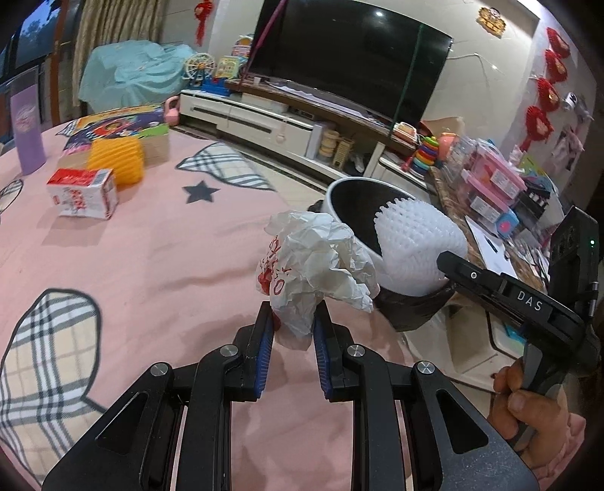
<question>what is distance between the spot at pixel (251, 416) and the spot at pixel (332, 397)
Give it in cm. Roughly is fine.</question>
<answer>Roughly 9 centimetres in a straight line.</answer>
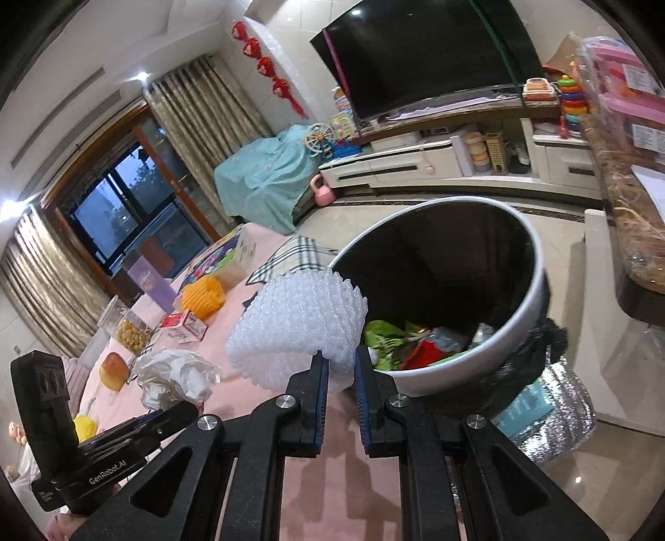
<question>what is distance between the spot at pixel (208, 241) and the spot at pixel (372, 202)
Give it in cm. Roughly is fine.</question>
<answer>Roughly 308 centimetres in a straight line.</answer>
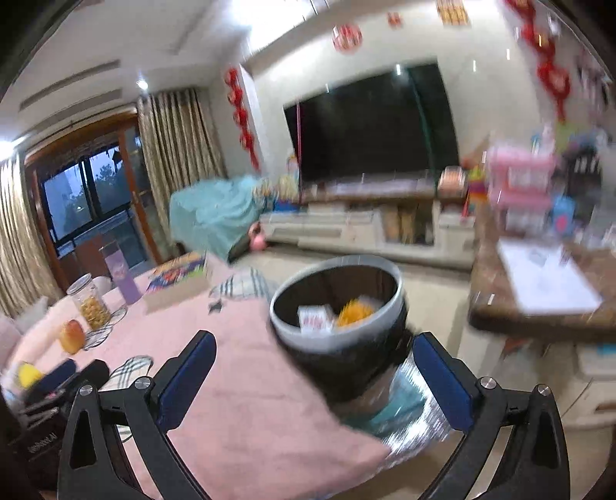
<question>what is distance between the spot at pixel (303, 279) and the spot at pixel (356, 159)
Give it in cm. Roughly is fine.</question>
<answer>Roughly 127 centimetres in a straight line.</answer>
